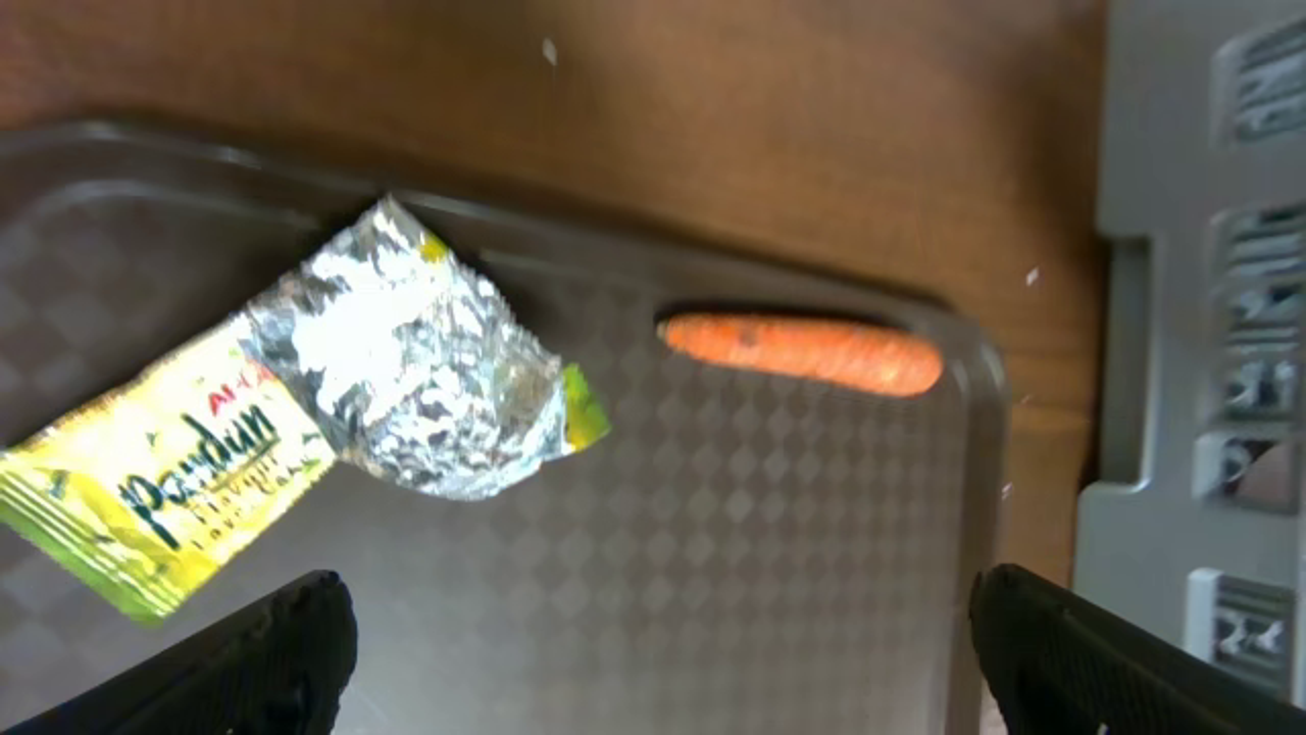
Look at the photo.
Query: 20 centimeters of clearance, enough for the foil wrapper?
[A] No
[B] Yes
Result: [B]
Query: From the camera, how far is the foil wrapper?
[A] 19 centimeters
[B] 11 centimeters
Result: [A]
